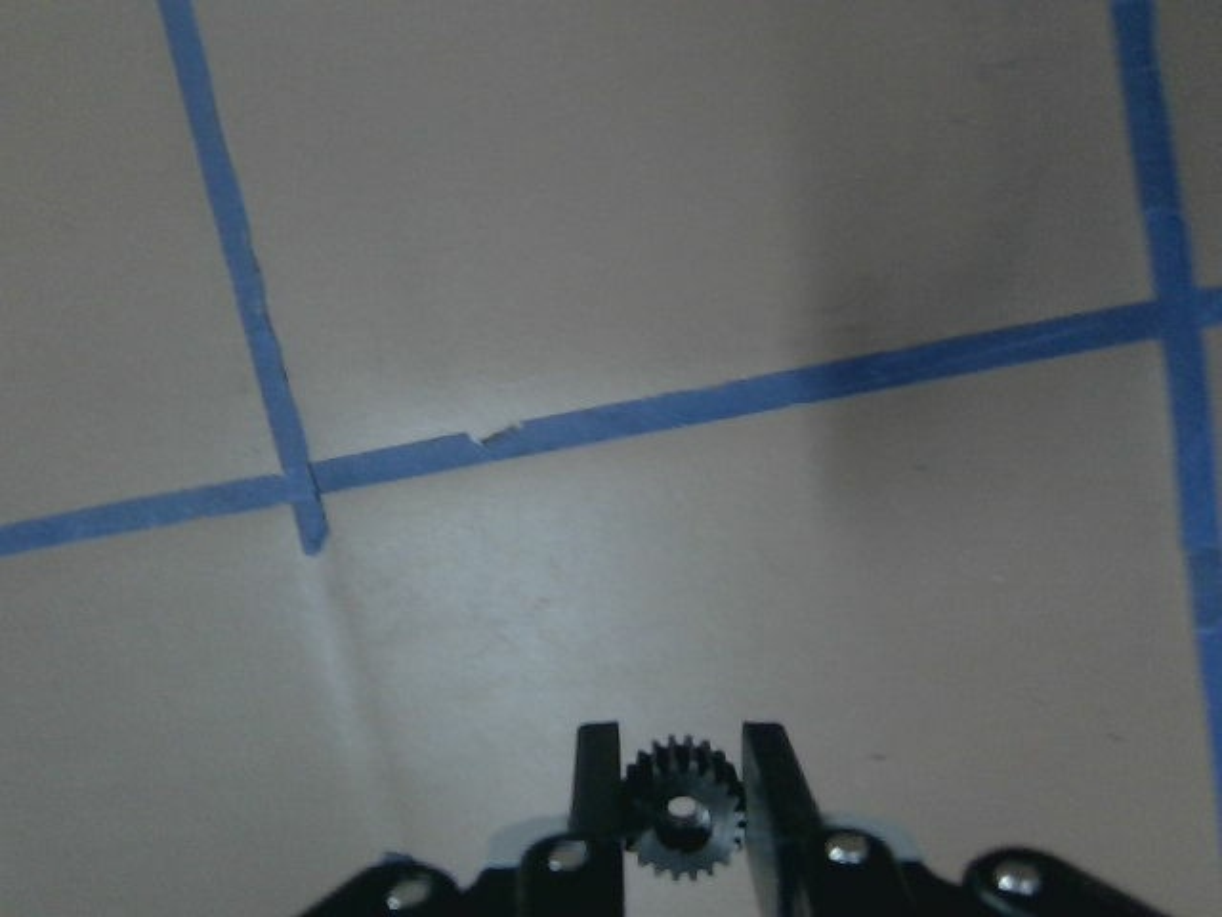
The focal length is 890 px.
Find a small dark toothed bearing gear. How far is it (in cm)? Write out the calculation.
Pixel: (680, 784)
Edges: (684, 740), (684, 874)
Size in the image = 874 - 740 = 134 px
True size ≈ 2.1 cm
Distance = focal length * true size / size in the image = 890 * 2.1 / 134 = 13.9 cm
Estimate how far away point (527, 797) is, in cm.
27.7
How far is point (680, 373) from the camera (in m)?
0.247
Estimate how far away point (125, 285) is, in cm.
26.4
